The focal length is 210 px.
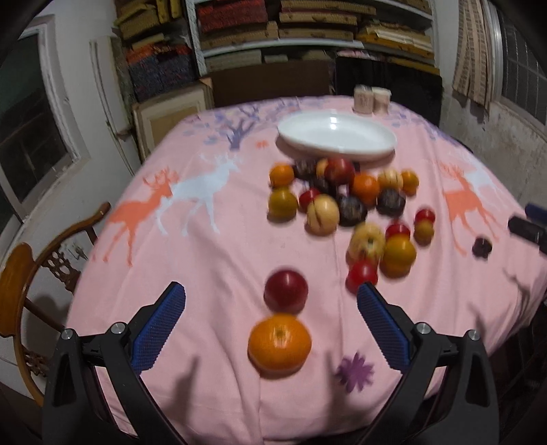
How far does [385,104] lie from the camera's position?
1.740 ft

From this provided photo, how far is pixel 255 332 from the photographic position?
13.8cm

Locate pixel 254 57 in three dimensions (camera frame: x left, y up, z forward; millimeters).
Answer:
(112, 1171, 1120)

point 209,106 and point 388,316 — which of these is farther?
point 209,106

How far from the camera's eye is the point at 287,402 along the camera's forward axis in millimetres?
118

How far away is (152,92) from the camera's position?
4.009ft

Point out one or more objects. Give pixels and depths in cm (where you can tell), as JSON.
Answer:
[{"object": "dark red fruit", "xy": [287, 291], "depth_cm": 16.6}, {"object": "wooden chair", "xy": [30, 274]}]

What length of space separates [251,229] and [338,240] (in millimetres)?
106

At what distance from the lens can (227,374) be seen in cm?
13.8

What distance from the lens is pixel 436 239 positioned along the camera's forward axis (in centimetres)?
20.8

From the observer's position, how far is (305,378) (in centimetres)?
13.1

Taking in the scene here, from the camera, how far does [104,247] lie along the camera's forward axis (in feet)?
0.803

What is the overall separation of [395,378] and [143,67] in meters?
1.982

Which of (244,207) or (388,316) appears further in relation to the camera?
(244,207)

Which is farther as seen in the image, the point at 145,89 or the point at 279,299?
the point at 145,89

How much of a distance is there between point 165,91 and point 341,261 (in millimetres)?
1734

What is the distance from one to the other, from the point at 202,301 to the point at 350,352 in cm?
14.6

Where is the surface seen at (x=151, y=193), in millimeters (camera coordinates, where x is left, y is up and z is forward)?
(216, 57, 336)
